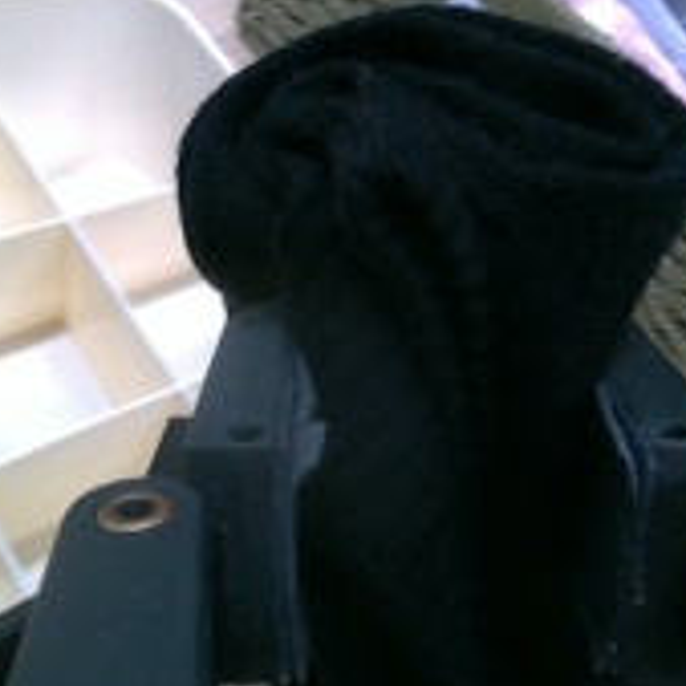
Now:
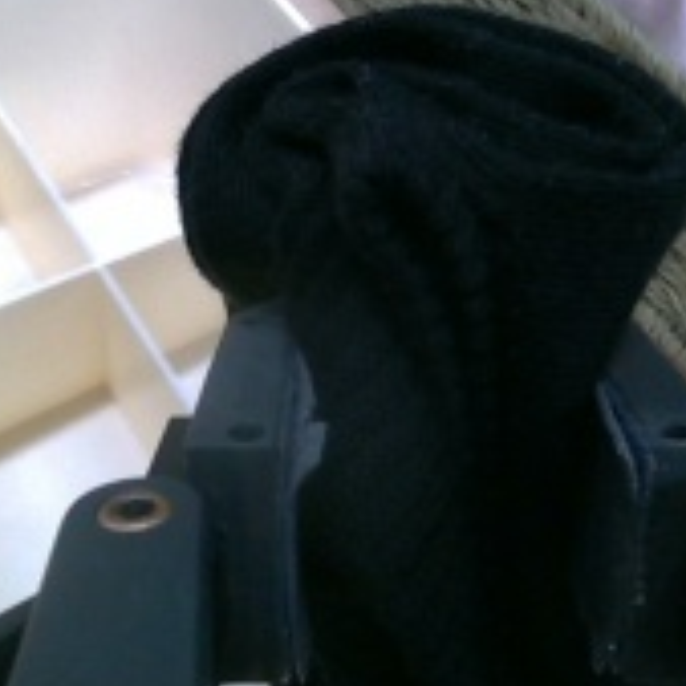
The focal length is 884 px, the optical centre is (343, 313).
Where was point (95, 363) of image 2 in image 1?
[57, 298]
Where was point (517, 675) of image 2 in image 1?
on the gripper
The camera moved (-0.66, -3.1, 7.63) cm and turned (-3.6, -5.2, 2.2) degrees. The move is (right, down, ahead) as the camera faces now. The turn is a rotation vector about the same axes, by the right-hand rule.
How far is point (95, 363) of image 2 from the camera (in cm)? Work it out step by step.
In image 1: (57, 298)
Lens distortion: small
With the camera's turn undone = (57, 298) rotated by (3.6, 5.2, -2.2) degrees = (141, 253)
Disparity in y = 253 - 363 = -110 px
Pixels from centre = 253 - 313 = -60 px
Depth = (focal length * move down - pixels from centre * move ahead) / disparity = (884 * (-3.1) - (-60) * 7.63) / (-110) = (-2740.4 - (-457.8)) / (-110) = -2282.6 / (-110) = 20.8 cm
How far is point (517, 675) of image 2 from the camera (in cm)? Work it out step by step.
In image 1: it moves with the camera, so can't triangulate
Depth ~ 8.9 cm
